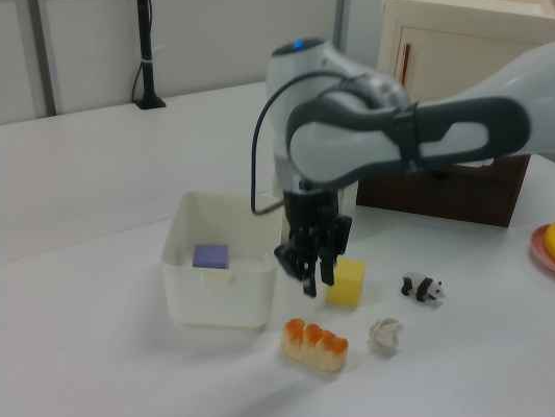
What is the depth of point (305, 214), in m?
0.844
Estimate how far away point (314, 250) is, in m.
0.887
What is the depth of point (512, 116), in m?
0.590
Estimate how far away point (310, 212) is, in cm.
84.1
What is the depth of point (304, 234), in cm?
86.9
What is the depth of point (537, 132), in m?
0.604
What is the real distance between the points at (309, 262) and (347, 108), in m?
0.288
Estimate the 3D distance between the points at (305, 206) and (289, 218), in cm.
3.6
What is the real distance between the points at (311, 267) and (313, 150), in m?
0.272
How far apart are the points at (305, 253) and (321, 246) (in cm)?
2.5
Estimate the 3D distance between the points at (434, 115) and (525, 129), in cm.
8.6
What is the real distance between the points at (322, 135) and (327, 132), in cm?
0.6
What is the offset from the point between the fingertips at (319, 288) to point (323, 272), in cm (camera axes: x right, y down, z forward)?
0.6, -2.3, 0.6
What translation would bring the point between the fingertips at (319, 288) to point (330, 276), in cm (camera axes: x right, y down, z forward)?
1.7, -1.7, -0.3
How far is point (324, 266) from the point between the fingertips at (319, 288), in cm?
3.4
